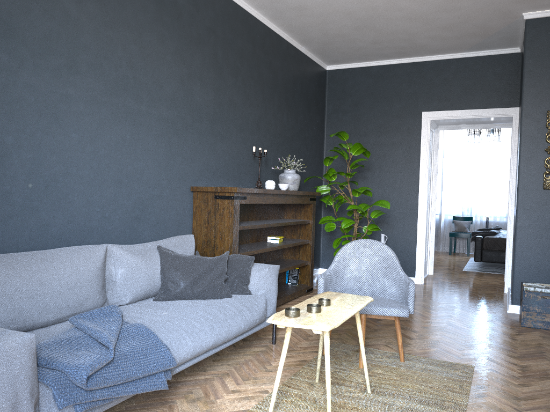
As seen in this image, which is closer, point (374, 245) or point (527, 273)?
point (374, 245)

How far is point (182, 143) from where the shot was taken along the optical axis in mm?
3902

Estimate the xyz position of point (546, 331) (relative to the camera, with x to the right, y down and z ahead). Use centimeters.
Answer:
(238, 103, 417)

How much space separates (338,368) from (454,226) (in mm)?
7949

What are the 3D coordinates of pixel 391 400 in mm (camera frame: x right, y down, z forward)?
(640, 1030, 2622)

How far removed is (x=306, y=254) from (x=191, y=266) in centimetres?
262

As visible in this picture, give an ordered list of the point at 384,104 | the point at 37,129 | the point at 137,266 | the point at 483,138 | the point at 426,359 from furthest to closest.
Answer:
the point at 483,138, the point at 384,104, the point at 426,359, the point at 137,266, the point at 37,129

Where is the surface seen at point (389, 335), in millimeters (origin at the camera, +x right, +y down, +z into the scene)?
(936, 997, 3888)

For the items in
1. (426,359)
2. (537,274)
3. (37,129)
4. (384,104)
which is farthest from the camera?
(384,104)

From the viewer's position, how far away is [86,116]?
3000 millimetres

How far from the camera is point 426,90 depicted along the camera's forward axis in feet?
20.5

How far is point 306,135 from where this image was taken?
6.29m

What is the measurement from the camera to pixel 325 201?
5.97m

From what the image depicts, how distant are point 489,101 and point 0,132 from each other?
17.9ft

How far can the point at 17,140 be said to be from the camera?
2588mm

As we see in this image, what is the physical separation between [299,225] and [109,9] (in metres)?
3.16

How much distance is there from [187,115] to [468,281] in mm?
4726

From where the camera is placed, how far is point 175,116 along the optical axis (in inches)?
150

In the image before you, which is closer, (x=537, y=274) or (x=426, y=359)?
(x=426, y=359)

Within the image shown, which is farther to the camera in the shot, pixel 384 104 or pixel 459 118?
pixel 384 104

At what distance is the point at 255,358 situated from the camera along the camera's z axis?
3.25 metres

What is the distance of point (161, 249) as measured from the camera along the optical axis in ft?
10.3

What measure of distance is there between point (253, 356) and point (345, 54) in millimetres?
4409
